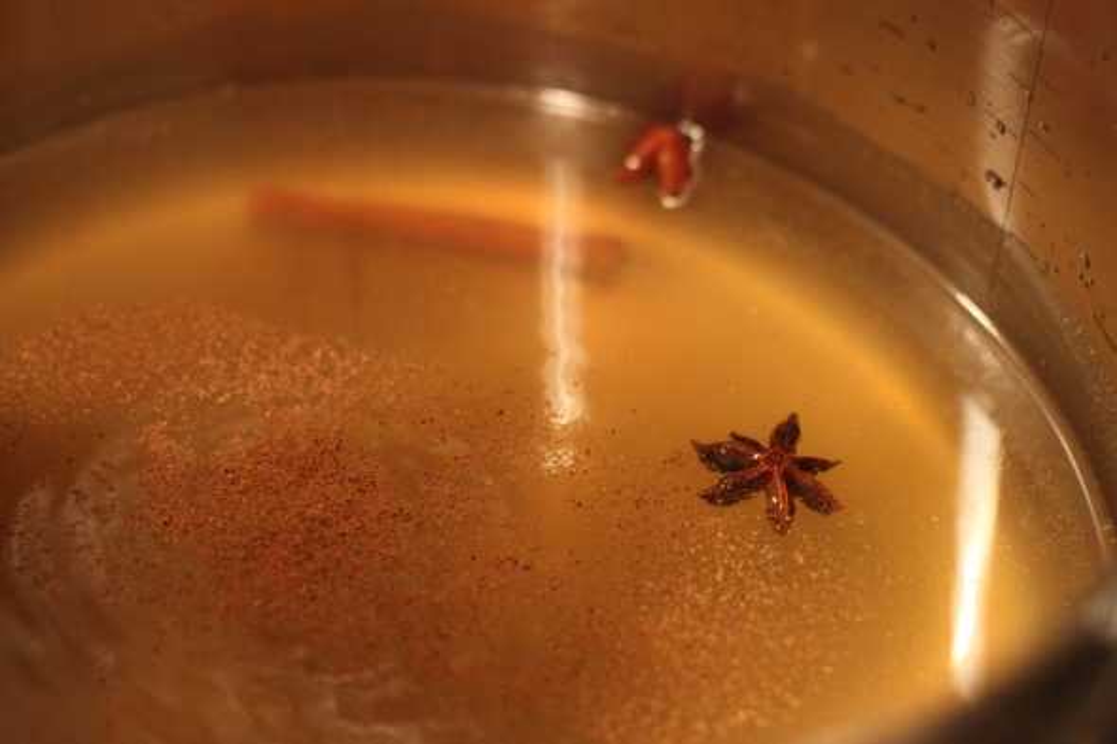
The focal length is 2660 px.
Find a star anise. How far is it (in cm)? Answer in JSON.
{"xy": [767, 474], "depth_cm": 46.8}
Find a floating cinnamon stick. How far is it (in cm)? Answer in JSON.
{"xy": [438, 230], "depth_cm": 51.5}
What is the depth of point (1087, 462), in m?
0.481
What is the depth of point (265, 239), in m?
0.515
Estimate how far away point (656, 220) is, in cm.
52.1
